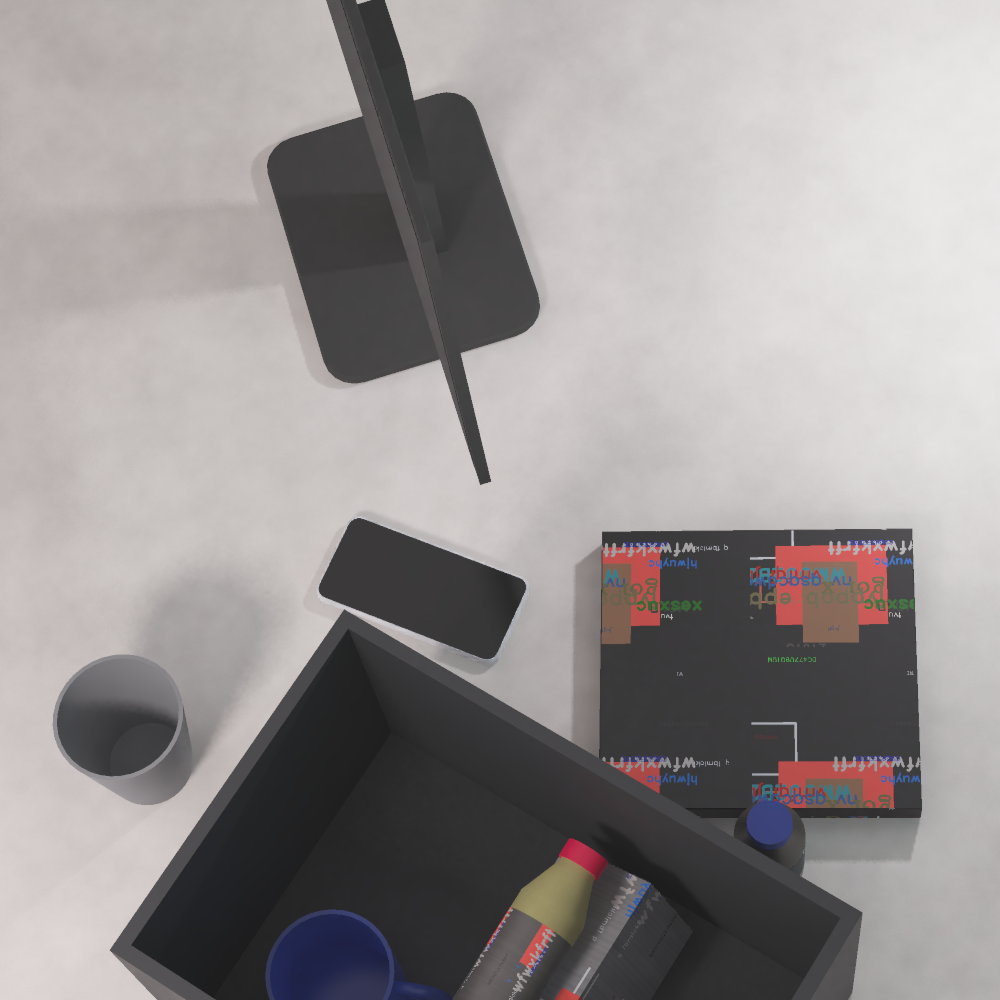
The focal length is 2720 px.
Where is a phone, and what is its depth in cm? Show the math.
Position in the image: (423, 590)
Edges: (332, 554), (514, 625)
Span in pixels = sqrt((514 - 332)^2 + (625 - 554)^2) = 195 px
Physical span ≈ 14.5 cm
Distance from the camera = focal length * physical span / span in pixels = 2720 * 14.5 / 195 = 202.3 cm
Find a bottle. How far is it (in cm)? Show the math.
Position in the image: (536, 930)
Edges: (506, 914), (567, 952)
Span in pixels = sqrt((567 - 506)^2 + (952 - 914)^2) = 72 px
Physical span ≈ 4.6 cm
Distance from the camera = focal length * physical span / span in pixels = 2720 * 4.6 / 72 = 173.8 cm
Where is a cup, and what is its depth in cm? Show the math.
Position in the image: (125, 728)
Edges: (65, 685), (192, 762)
Span in pixels = sqrt((192 - 65)^2 + (762 - 685)^2) = 149 px
Physical span ≈ 10.7 cm
Distance from the camera = focal length * physical span / span in pixels = 2720 * 10.7 / 149 = 195.3 cm
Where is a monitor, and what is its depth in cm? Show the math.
Position in the image: (365, 237)
Edges: (299, 277), (508, 207)
Span in pixels = sqrt((508 - 299)^2 + (277 - 207)^2) = 220 px
Physical span ≈ 16.9 cm
Distance from the camera = focal length * physical span / span in pixels = 2720 * 16.9 / 220 = 208.9 cm
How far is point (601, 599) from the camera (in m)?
1.940
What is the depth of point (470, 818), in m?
1.906
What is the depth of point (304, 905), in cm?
189.3
